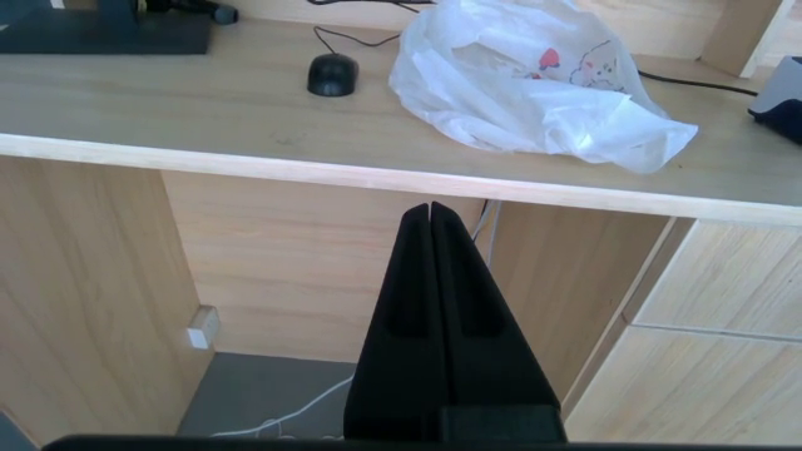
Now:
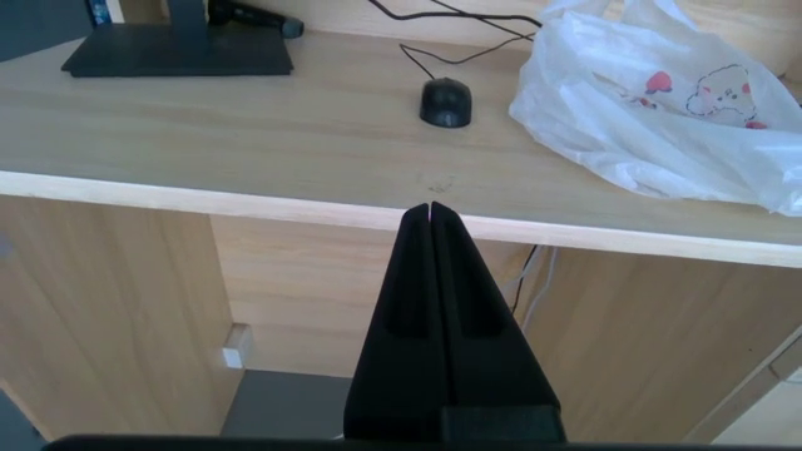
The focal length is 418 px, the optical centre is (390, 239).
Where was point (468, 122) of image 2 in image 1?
[350, 91]
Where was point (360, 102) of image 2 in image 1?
[259, 76]
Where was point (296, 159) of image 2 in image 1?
[171, 119]
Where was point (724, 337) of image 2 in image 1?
[596, 293]
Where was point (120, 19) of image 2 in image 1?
[60, 5]
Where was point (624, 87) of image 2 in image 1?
[523, 64]
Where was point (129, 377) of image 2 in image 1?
[78, 342]
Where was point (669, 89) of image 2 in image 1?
[557, 65]
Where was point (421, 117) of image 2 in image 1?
[307, 88]
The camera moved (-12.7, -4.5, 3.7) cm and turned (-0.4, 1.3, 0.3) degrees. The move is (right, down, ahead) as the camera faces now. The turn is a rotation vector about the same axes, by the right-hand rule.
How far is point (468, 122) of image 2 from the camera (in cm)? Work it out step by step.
Match in image 1: (350, 91)
Lens distortion: small
Corrected for the turn = (350, 91) rotated by (0.4, -1.3, -0.3) degrees = (340, 88)
Shift in x = 340 − 468 = -128 px
Pixels from centre = 340 − 390 = -50 px
Depth = (focal length × move right − pixels from centre × move ahead) ÷ shift = (418 × (-12.7) − (-50) × 3.7) ÷ (-128) = (-5308.6 − (-185)) ÷ (-128) = -5123.6 ÷ (-128) = 40.0 cm
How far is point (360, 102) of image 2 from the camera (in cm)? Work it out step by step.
Match in image 1: (259, 76)
Lens distortion: small
Corrected for the turn = (259, 76) rotated by (0.4, -1.3, -0.3) degrees = (247, 72)
Shift in x = 247 − 360 = -113 px
Pixels from centre = 247 − 390 = -143 px
Depth = (focal length × move right − pixels from centre × move ahead) ÷ shift = (418 × (-12.7) − (-143) × 3.7) ÷ (-113) = (-5308.6 − (-529.1)) ÷ (-113) = -4779.5 ÷ (-113) = 42.3 cm
